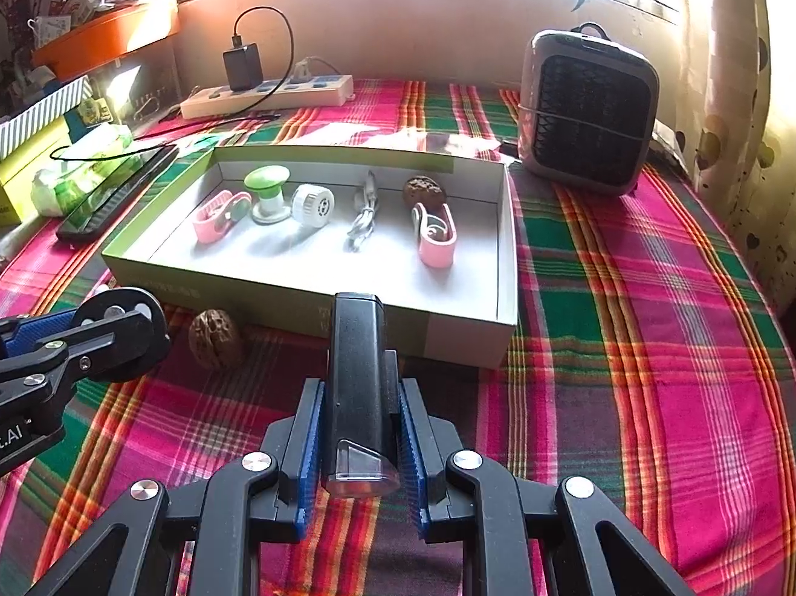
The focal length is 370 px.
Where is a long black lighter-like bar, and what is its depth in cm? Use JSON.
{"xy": [358, 375], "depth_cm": 10.8}
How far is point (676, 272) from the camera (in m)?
0.202
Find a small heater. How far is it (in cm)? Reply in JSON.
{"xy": [585, 111], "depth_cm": 22.1}
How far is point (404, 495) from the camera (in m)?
0.134
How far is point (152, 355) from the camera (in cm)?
13.9
